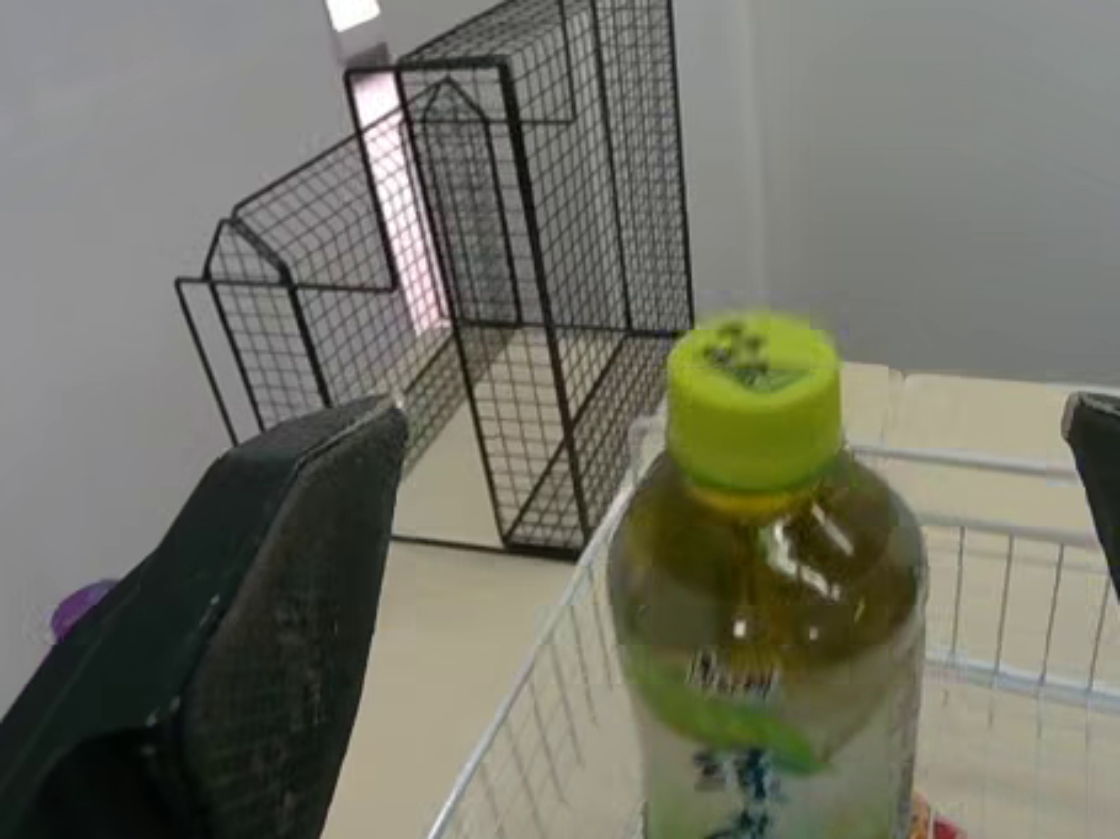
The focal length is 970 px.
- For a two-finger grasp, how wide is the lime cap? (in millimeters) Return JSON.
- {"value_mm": 27}
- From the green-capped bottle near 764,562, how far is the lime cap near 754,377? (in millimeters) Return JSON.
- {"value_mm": 32}
